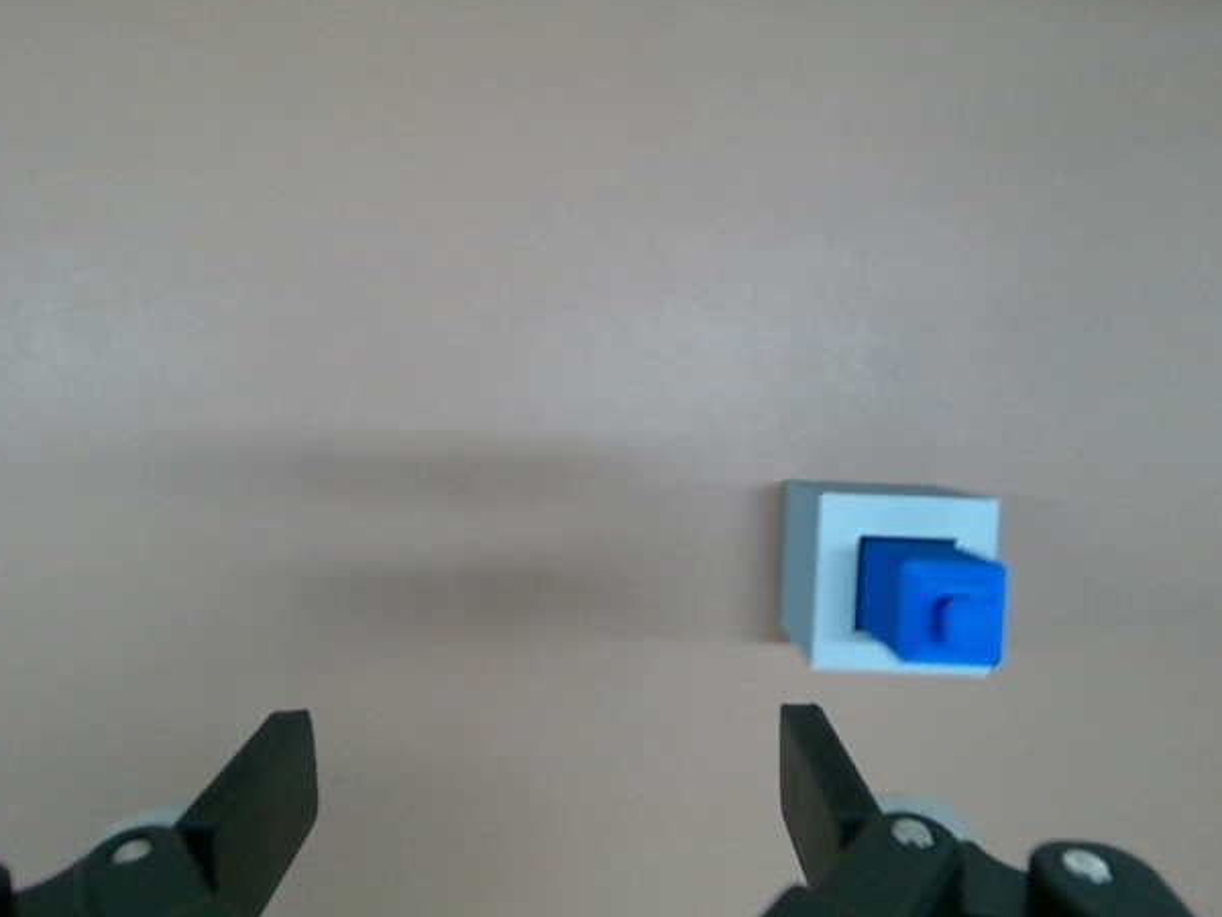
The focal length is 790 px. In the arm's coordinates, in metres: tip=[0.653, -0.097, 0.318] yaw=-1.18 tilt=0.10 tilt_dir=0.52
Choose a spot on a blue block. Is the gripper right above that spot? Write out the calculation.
Blue block: at (931, 598)
Where the gripper would land: (599, 506)
Error right in the image ≈ 0.147 m
Error up in the image ≈ -0.025 m
Image right, in the arm's axes = (cos(yaw), sin(yaw)) = (cos(-1.18), sin(-1.18)) = (0.381, -0.925)
Image up, in the arm's axes = (-sin(yaw), cos(yaw)) = (0.925, 0.381)
Move = error right · image right + error up · image up = 0.147 · (0.381, -0.925) + (-0.025) · (0.925, 0.381) = (0.033, -0.146) m
New position = tip + move = (0.653, -0.097) + (0.033, -0.146) = (0.686, -0.243) m
Distance to move = √(0.033² + (-0.146)²) = 0.150 m
Lined up (within 0.02 m)? 0.150 ≥ 0.02, so no
